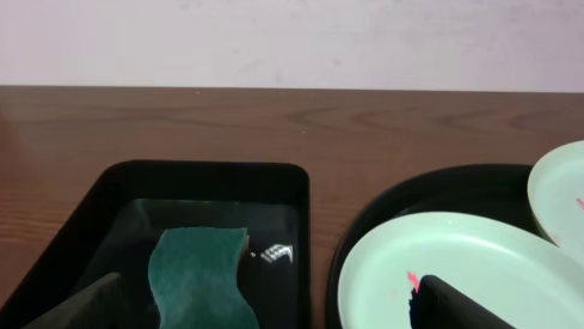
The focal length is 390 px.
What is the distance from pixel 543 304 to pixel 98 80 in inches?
24.66

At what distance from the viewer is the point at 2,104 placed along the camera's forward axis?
0.57 metres

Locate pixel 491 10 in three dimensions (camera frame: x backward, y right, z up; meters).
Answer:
(-0.530, 0.268, 0.208)

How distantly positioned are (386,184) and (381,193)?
15 millimetres

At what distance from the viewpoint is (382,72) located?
0.58 metres

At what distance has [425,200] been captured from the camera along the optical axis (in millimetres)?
375

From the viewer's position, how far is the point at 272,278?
0.983 feet

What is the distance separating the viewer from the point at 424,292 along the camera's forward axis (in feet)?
0.30

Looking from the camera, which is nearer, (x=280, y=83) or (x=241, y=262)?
(x=241, y=262)

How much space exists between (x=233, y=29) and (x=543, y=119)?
1.424 ft

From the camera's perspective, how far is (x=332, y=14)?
1.753 ft

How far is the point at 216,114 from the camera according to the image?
0.54 meters

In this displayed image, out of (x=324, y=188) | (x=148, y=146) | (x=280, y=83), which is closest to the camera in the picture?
(x=324, y=188)

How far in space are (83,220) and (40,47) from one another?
40.9 cm

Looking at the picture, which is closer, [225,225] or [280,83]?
[225,225]

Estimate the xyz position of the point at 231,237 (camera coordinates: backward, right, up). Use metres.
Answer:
(-0.294, -0.047, -0.055)

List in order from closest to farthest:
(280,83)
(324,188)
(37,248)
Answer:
1. (37,248)
2. (324,188)
3. (280,83)

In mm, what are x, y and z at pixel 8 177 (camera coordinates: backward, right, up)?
(-410, -313, -15)

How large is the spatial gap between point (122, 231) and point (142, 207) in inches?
1.32

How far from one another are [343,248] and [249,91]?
1.188 feet

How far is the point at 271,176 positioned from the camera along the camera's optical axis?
14.31 inches

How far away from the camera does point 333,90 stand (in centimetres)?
60.3

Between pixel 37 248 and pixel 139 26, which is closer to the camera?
pixel 37 248
